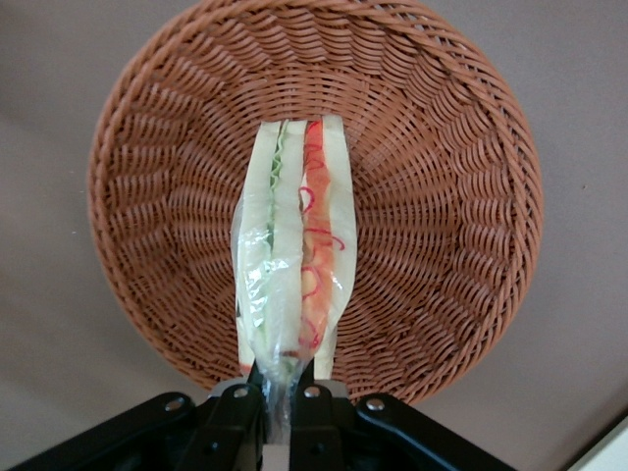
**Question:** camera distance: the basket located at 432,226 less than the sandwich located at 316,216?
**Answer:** no

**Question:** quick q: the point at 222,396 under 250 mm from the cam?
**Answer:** yes

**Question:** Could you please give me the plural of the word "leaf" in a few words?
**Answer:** The plural is "leaves".

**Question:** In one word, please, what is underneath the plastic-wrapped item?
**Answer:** Basket

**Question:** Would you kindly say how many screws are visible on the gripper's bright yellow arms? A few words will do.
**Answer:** The arms are black, not yellow.

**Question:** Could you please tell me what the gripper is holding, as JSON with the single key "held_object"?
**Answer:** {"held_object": "wrapped sandwich"}

